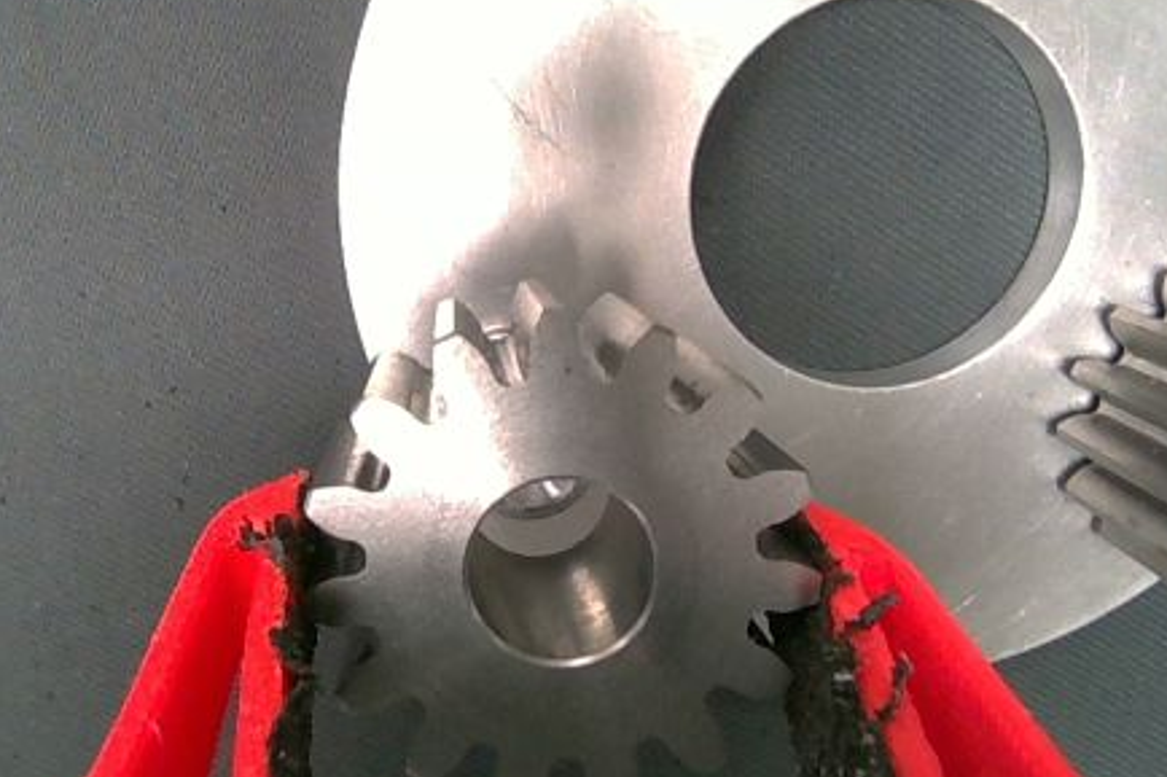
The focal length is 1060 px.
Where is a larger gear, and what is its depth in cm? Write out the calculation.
Pixel: (611, 450)
Edges: (345, 449), (784, 677)
Apparent span = sqrt((784 - 345)^2 + (677 - 449)^2) = 495 px
Physical span ≈ 4.0 cm
Depth = focal length * physical span / apparent span = 1060 * 4.0 / 495 = 8.6 cm
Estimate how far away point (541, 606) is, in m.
0.09
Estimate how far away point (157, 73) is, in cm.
13.4
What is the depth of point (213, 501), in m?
0.15
